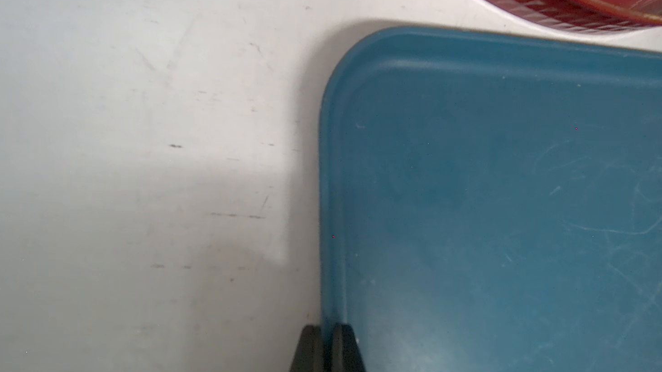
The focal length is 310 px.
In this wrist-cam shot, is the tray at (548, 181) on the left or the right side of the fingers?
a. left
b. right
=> b
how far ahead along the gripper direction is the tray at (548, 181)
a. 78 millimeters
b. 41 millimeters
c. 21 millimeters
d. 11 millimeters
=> b
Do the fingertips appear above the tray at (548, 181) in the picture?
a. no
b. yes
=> a
